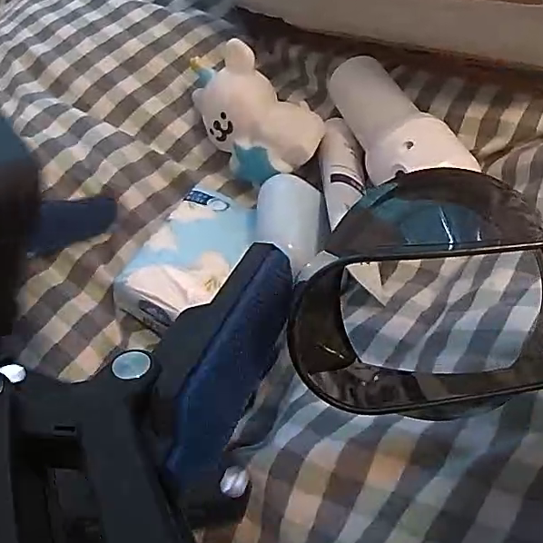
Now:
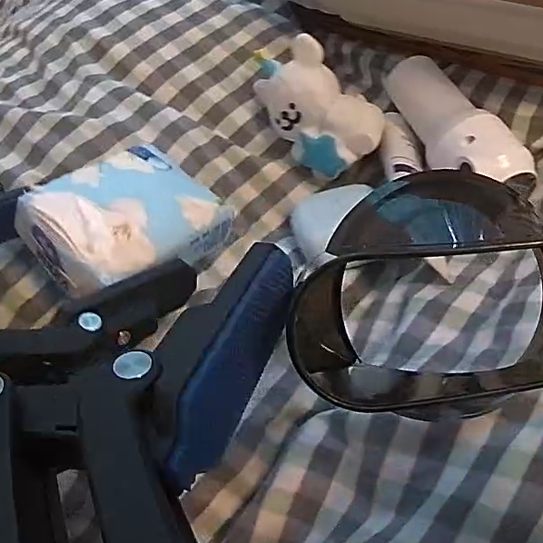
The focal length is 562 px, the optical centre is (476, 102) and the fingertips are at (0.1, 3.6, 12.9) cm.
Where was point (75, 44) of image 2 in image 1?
[16, 62]
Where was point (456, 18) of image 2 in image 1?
[400, 15]
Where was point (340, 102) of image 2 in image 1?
[275, 110]
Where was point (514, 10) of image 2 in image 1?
[458, 3]
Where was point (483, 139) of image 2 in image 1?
[423, 145]
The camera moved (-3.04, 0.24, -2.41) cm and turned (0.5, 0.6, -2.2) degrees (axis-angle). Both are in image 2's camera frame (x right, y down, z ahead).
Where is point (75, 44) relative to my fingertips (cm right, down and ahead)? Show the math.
Same point in image 1: (16, 62)
Lens distortion: too large to triangulate
Depth ≈ 25.1 cm
Right of the camera ≈ -22.2 cm
Down from the camera ≈ -3.2 cm
From the fingertips = (right, down, depth) - fingertips = (-22.2, -3.2, 25.1) - (0.1, 3.6, 12.9) = (-22.3, -6.8, 12.2) cm
Between the fingers? no
